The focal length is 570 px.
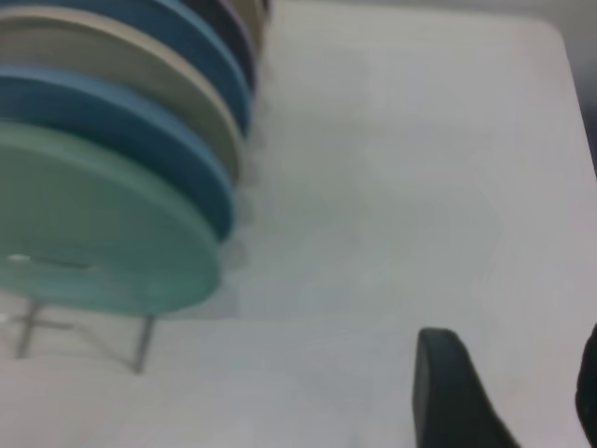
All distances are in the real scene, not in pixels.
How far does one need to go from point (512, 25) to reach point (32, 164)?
1.602 feet

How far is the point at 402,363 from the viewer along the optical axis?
16.56 inches

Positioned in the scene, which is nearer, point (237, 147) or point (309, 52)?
point (237, 147)

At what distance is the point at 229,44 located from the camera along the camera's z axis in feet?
1.248

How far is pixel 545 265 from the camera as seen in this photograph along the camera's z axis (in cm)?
46.1

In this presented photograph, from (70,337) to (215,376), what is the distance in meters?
0.109

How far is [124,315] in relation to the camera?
1.396 ft

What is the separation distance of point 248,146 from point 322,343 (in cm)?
18.5

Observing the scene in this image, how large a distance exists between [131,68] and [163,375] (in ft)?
0.709

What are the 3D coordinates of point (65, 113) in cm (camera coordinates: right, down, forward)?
(-11.2, -5.7, 28.1)

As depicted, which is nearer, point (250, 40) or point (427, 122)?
point (250, 40)

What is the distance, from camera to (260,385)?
1.341 feet

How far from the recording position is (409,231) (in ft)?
1.538

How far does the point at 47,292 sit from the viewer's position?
0.410m

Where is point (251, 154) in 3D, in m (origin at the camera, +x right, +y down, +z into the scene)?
(-0.037, -0.065, 0.494)

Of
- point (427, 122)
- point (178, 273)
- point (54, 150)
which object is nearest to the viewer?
point (54, 150)

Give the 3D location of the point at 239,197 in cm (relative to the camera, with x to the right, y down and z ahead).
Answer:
(-4.6, -2.6, 47.5)

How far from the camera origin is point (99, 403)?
0.398 metres

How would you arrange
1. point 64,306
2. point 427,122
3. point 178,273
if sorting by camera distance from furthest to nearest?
point 427,122 → point 64,306 → point 178,273

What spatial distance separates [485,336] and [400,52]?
0.925ft

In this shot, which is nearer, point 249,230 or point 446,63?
point 249,230

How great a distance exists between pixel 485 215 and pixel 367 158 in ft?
0.361

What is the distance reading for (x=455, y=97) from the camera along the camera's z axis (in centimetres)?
53.2
